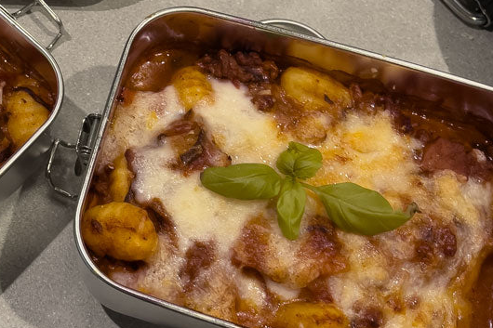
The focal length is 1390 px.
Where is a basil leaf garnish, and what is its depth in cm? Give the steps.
Pixel: (294, 194)
Opposite edges: (205, 169), (408, 218)
Size in the image = sqrt((408 - 205)**2 + (218 - 169)**2) = 209 px
True size ~ 8.3 cm
Depth = focal length * true size / size in the image = 1390 * 8.3 / 209 = 55.2 cm
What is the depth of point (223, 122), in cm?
58.5
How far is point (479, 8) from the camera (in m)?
0.685
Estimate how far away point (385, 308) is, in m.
0.553
